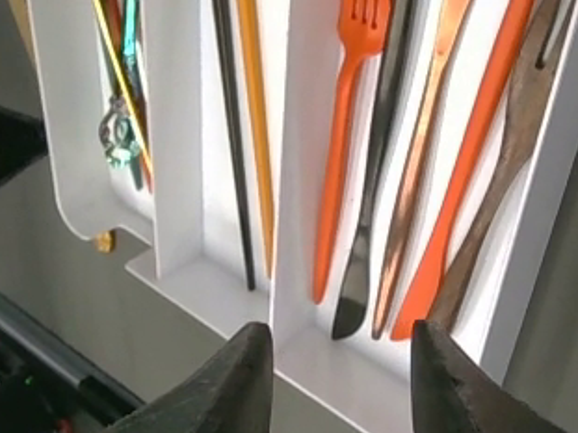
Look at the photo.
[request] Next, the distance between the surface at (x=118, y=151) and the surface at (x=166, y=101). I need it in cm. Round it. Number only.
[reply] 7
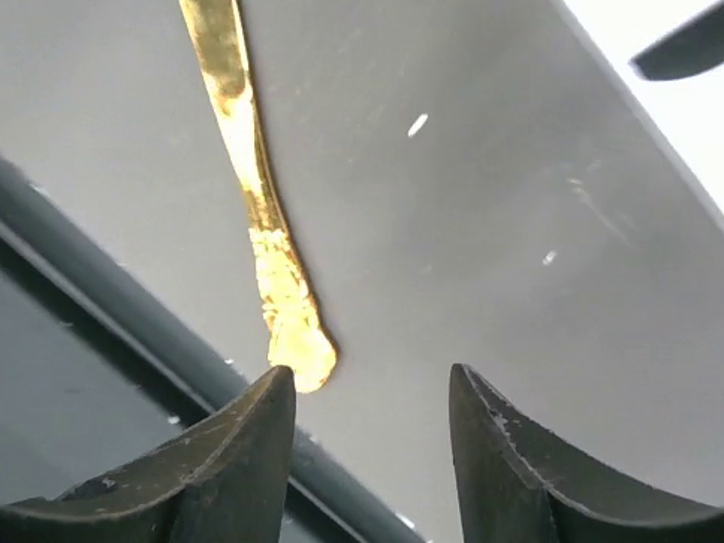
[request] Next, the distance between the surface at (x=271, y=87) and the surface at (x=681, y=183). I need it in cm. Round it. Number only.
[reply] 13
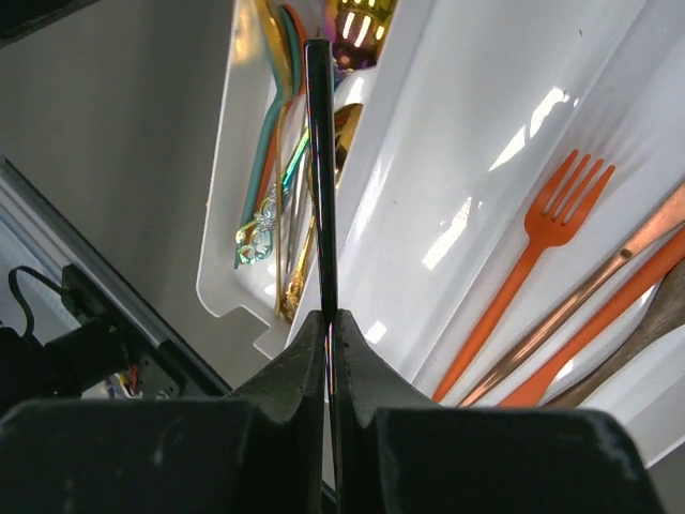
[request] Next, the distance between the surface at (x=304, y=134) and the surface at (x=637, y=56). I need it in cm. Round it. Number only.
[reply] 15
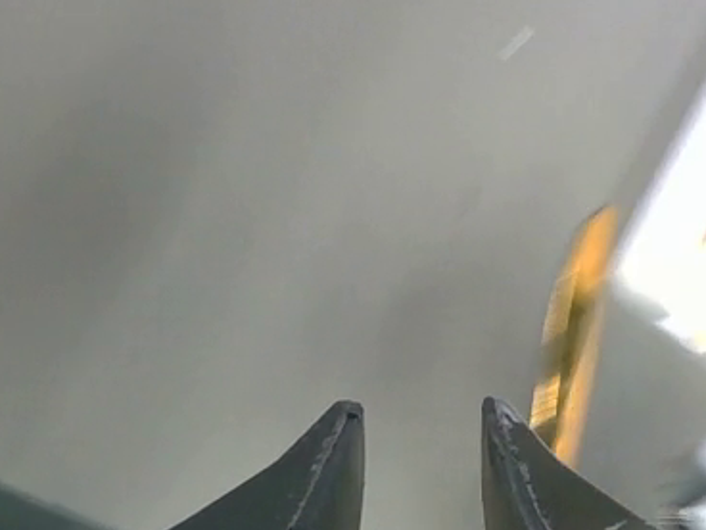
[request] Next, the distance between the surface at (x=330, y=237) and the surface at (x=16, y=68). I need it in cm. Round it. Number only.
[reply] 11
